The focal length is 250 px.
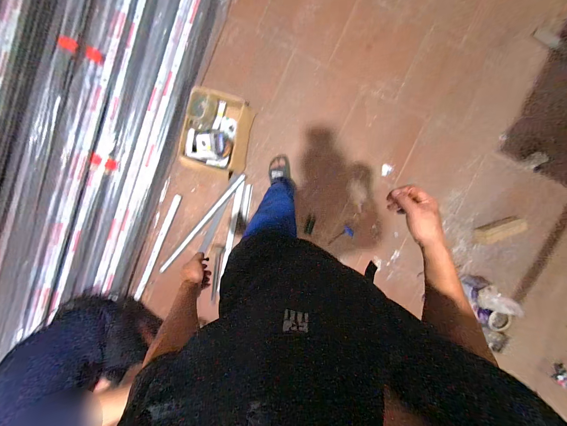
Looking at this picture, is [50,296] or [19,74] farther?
[50,296]

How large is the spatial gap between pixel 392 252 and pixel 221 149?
1080mm

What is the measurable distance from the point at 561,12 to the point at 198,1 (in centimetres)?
178.3

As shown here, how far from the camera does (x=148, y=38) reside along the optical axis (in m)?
1.189

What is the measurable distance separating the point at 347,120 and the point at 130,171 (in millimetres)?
1191

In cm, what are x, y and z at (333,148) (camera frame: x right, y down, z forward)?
(28.9, -37.0, 142.3)

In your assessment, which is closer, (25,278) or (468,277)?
(25,278)

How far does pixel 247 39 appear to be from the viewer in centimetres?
126.0

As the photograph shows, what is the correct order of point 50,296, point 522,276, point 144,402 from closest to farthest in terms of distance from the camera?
point 144,402, point 50,296, point 522,276

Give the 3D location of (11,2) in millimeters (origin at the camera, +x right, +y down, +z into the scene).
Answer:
(-1195, -924, 1086)

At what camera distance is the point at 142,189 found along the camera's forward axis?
1.264 metres

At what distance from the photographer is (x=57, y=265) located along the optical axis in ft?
4.136

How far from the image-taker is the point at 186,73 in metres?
1.173

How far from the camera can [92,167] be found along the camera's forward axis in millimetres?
1239

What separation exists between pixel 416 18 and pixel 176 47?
47.09 inches

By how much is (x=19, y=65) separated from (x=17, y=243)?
81.6cm

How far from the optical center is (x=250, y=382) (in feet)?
1.456

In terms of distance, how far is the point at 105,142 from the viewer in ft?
4.027

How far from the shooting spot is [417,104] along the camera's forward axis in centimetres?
130.8

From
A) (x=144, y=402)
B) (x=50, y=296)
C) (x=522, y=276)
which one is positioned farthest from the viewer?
(x=522, y=276)

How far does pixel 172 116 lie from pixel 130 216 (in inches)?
21.66

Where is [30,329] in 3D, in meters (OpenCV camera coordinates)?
(-1.238, 0.569, 1.209)
